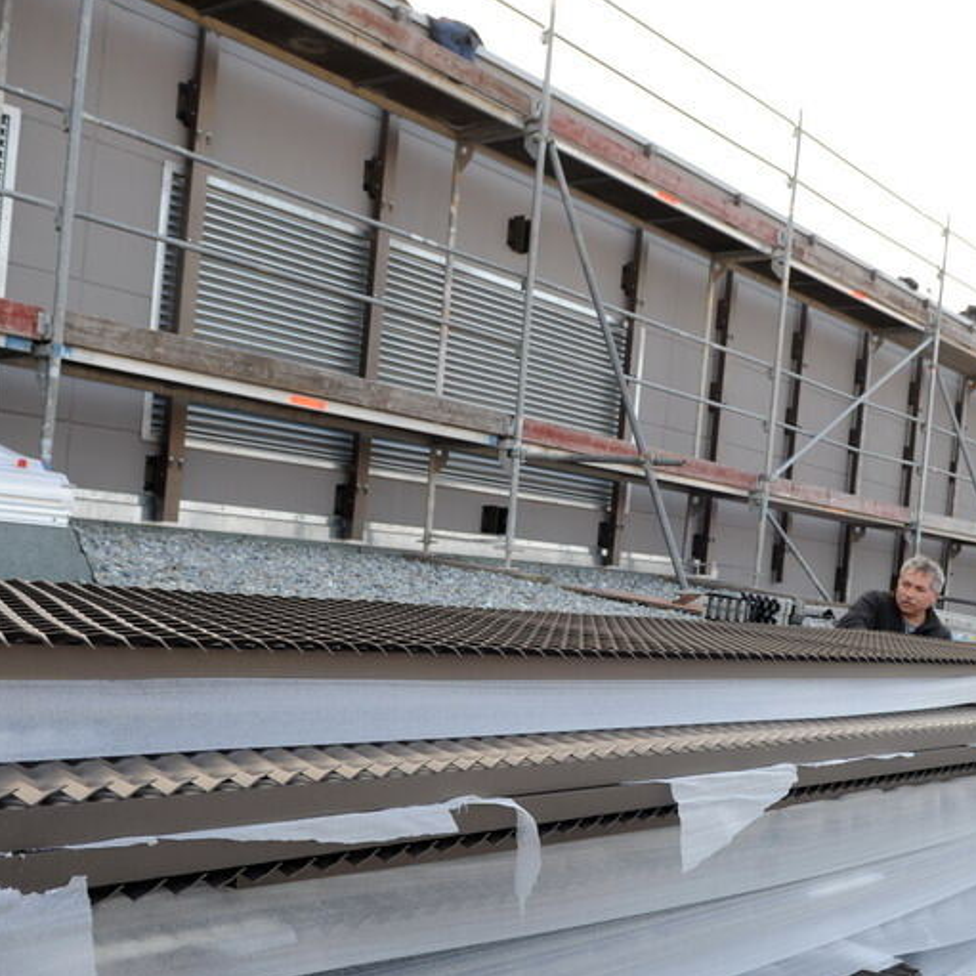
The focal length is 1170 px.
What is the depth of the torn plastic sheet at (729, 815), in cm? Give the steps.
Edges: (671, 799), (798, 778)
Actual span ≈ 21.0 cm
Span in the image = √((798 − 671)² + (799 − 778)²) = 129 px
Depth = focal length × actual span ÷ span in the image = 1170 × 21.0 ÷ 129 = 190.5 cm
